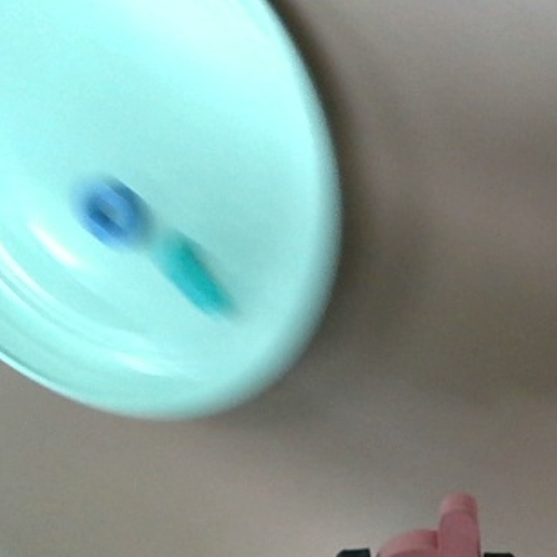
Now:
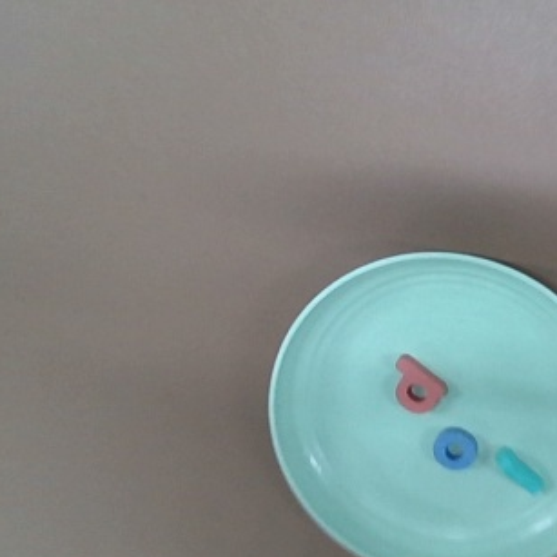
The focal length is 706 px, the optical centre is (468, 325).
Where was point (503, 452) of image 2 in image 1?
[176, 241]
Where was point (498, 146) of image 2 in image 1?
out of view
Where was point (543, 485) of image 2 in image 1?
[221, 304]
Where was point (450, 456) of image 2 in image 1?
[99, 215]
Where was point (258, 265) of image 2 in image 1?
out of view
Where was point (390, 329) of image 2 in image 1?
out of view
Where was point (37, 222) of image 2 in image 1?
out of view
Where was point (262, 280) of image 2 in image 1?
out of view
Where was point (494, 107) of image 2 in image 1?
out of view
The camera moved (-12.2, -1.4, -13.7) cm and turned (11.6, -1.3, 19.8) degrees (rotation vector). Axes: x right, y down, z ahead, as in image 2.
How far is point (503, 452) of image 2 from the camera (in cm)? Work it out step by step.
In image 1: (176, 241)
Lens distortion: small
Corrected for the turn = (176, 241) rotated by (-11.6, 1.3, -19.8) degrees = (205, 483)
Parallax in x = 205 - 503 = -298 px
Pixels from centre = 205 - 468 = -263 px
Depth = (focal length * move right - pixels from centre * move ahead) / parallax = (706 * (-12.2) - (-263) * (-13.7)) / (-298) = (-8613.2 - 3603.1) / (-298) = -12216.3 / (-298) = 41.0 cm
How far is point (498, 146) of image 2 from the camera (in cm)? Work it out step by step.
In image 1: out of view, so can't triangulate
Estimated depth ≈ 36.5 cm
